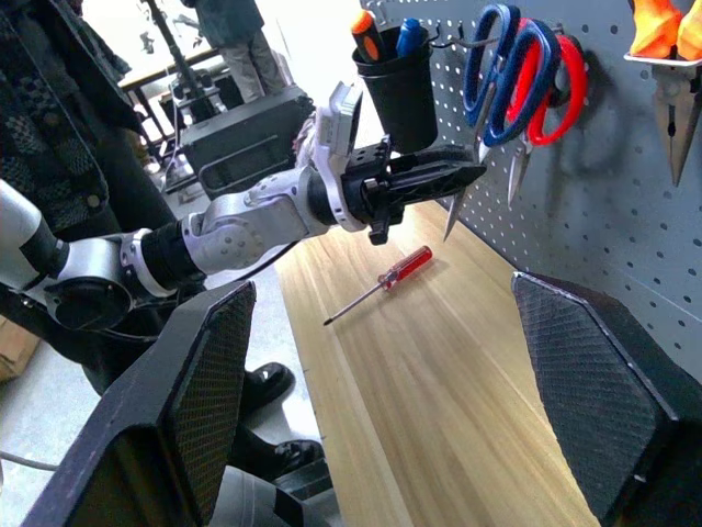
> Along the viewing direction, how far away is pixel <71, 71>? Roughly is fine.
76 centimeters.
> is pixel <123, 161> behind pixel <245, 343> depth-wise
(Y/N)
Y.
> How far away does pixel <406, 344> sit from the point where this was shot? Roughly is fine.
I'd estimate 50 centimeters.
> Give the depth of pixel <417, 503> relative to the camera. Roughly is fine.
The camera is 36 centimeters from pixel <417, 503>.
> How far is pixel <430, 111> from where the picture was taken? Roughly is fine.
Approximately 48 centimeters.
